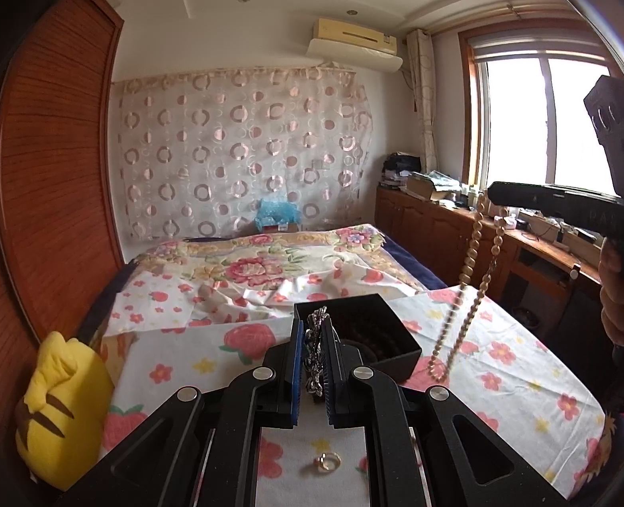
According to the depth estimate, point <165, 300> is 80cm from the camera.
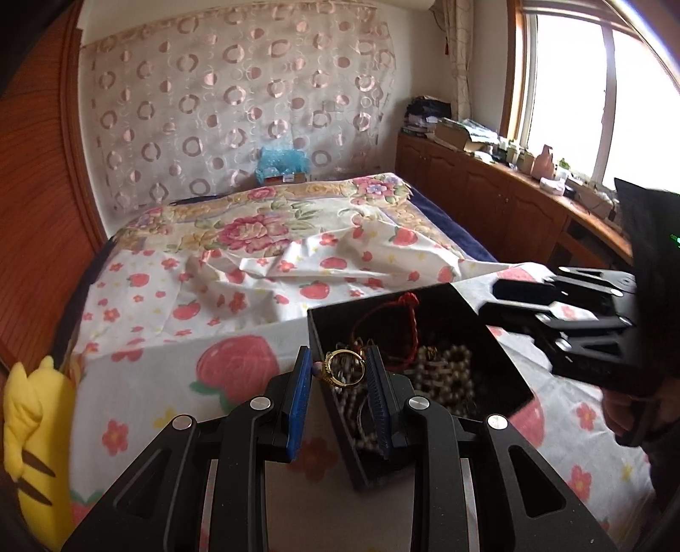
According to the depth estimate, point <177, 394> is 18cm from the camera.
